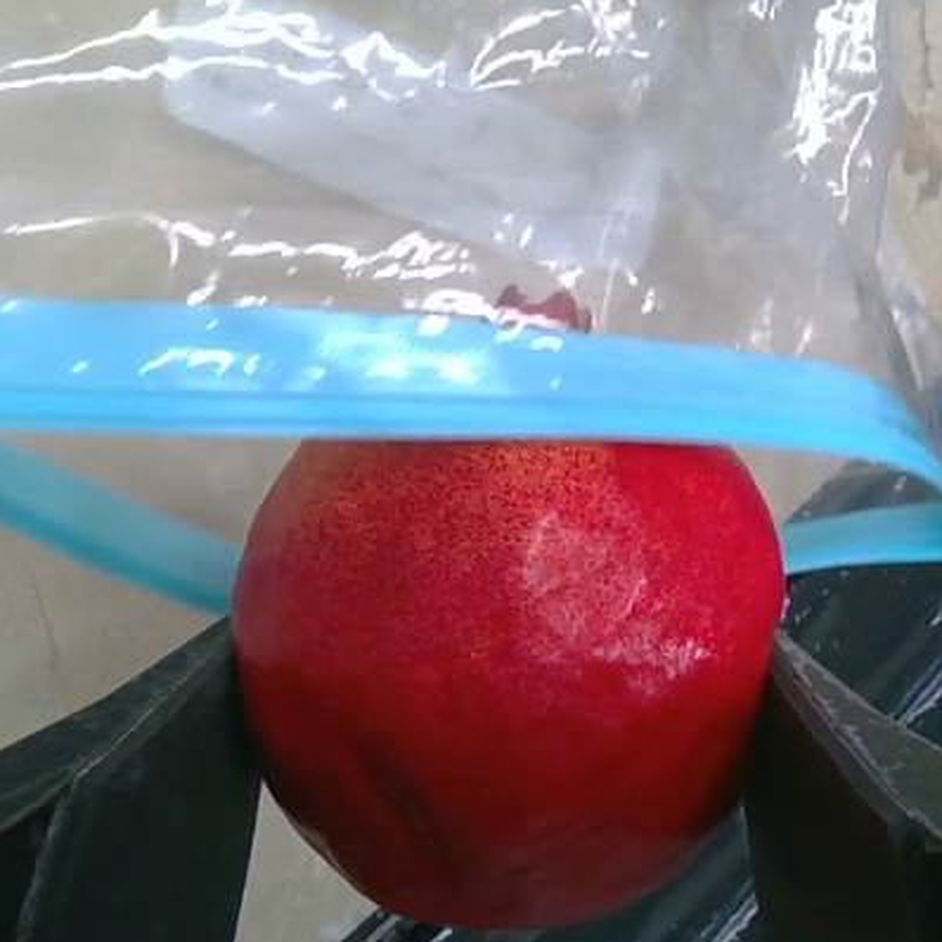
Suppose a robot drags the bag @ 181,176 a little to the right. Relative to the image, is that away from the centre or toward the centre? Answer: toward the centre
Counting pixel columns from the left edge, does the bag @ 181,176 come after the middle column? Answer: no
